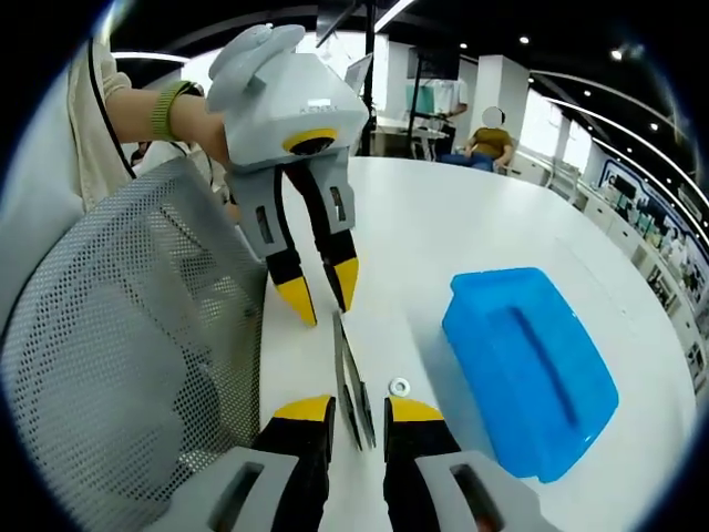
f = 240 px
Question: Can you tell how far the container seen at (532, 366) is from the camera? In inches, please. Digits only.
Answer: 6.5

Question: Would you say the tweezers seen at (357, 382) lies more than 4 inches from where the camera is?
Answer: Yes.

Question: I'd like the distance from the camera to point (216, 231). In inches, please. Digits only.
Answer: 7.5

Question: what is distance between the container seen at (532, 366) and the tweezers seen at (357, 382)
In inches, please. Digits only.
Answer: 6.5

